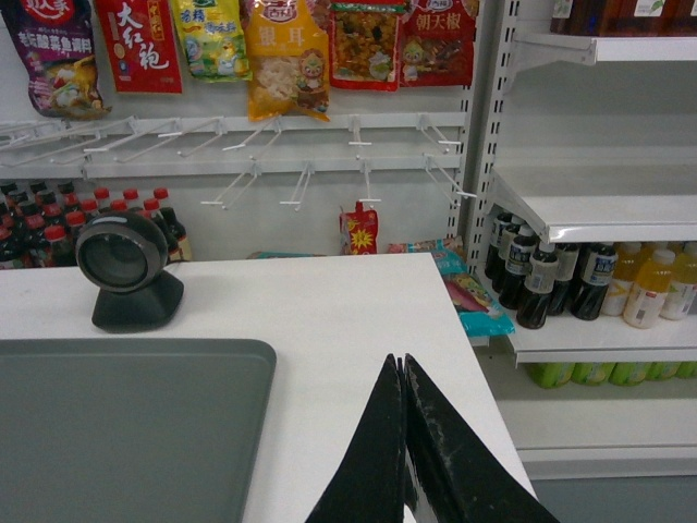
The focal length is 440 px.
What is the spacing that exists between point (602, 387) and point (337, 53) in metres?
1.070

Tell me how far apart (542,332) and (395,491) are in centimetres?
100.7

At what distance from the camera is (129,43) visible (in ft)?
2.816

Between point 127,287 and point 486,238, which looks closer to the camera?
point 127,287

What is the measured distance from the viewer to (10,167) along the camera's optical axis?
99.9 centimetres

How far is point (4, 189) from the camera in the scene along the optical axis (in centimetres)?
99.4

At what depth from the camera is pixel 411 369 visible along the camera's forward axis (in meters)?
0.092

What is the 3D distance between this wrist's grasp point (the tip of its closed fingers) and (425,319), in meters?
0.444

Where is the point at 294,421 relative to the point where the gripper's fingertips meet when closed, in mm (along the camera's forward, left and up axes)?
(300, 67, -116)

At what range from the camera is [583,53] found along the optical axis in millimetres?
667

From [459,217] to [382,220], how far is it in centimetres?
20.6

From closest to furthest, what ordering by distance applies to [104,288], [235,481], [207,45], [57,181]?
[235,481] → [104,288] → [207,45] → [57,181]

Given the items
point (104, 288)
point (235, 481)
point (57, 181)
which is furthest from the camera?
point (57, 181)

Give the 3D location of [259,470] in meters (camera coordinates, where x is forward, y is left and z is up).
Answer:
(0.358, 0.081, -0.165)

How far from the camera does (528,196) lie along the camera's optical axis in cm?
89.8

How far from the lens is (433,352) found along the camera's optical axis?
48.5 centimetres

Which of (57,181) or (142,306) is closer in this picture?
(142,306)

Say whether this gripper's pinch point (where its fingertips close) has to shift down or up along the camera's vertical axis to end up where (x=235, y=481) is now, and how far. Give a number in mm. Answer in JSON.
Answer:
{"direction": "down", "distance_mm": 146}

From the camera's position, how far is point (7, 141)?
0.969 meters

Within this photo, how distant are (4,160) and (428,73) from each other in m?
0.973

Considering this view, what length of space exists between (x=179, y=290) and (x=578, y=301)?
86.6cm

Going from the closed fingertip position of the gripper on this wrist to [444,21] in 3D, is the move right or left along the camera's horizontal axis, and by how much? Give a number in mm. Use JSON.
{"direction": "right", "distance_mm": 163}

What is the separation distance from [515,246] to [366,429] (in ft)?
3.230

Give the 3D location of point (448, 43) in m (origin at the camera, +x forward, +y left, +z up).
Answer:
(0.876, -0.182, 0.458)

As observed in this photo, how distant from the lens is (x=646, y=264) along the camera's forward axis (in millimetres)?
946

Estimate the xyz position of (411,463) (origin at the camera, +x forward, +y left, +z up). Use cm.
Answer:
(8.3, -1.0, -3.7)

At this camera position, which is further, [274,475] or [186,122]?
[186,122]
